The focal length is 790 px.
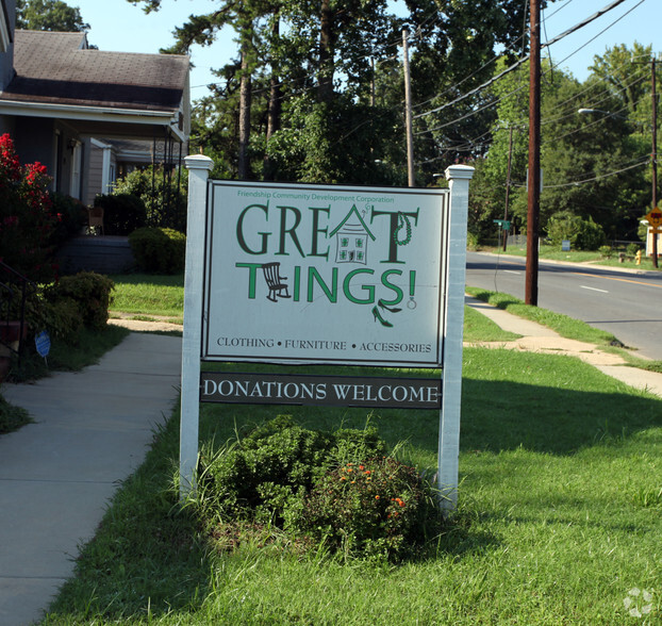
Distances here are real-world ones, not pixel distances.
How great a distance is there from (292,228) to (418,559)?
1952 mm

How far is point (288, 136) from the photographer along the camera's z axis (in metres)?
29.1

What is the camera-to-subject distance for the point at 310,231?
457 centimetres

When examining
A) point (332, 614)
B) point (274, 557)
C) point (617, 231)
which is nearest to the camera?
point (332, 614)

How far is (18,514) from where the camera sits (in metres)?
4.38

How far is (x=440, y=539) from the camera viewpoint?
160 inches

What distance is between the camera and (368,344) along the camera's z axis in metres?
4.57

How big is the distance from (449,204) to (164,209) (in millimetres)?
17366

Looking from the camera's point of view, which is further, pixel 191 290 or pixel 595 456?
pixel 595 456

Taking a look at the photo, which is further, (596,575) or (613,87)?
(613,87)

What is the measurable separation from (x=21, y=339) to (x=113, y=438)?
272 centimetres

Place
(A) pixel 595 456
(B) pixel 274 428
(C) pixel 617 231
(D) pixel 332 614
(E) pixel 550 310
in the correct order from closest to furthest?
(D) pixel 332 614 < (B) pixel 274 428 < (A) pixel 595 456 < (E) pixel 550 310 < (C) pixel 617 231

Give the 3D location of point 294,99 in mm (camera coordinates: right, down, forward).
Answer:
(-1363, -7922, 29188)

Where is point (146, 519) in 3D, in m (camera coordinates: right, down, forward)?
(-1.02, 1.13, 4.32)

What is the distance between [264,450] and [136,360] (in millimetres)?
5664

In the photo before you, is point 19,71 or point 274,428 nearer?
point 274,428

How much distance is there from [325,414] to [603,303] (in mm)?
15848

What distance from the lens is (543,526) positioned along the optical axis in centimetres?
431

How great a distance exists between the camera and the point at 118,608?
10.9 ft

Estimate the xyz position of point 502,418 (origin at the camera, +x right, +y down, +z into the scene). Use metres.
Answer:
(1.55, 0.96, 7.11)

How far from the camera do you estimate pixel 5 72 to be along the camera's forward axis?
1906cm

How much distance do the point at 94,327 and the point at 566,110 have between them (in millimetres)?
64241

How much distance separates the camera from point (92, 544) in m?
3.96
